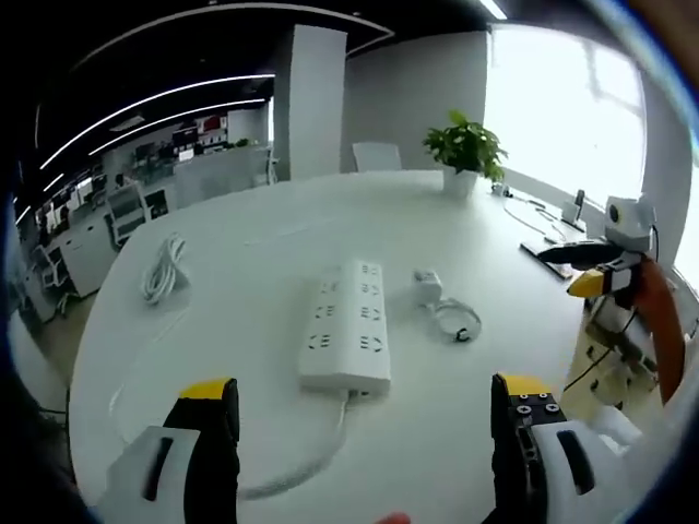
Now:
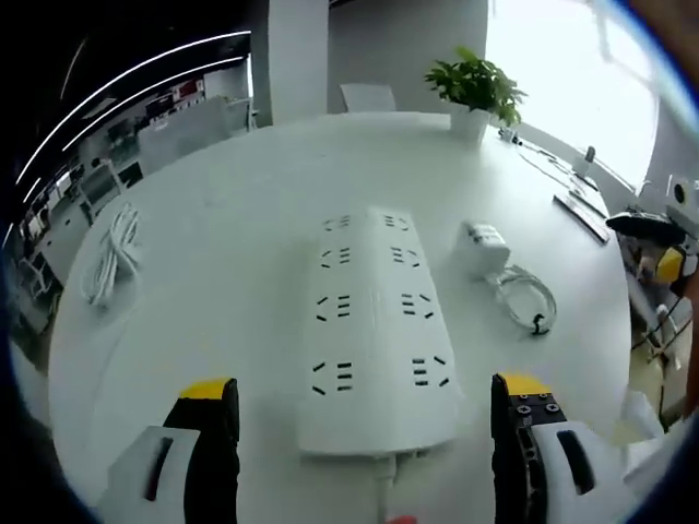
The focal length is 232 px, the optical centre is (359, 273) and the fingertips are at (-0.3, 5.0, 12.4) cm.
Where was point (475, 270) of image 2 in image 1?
[419, 300]
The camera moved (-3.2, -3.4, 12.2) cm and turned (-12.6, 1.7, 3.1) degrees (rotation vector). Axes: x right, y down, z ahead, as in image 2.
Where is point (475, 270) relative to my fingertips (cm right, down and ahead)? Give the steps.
Match in image 1: (419, 300)
Lens distortion: too large to triangulate
Depth ≈ 18.9 cm
Right of the camera ≈ 10.3 cm
Down from the camera ≈ -0.3 cm
From the fingertips = (right, down, depth) - fingertips = (10.3, -0.3, 18.9) - (-0.3, 5.0, 12.4) = (10.6, -5.3, 6.5) cm
Between the fingers? no
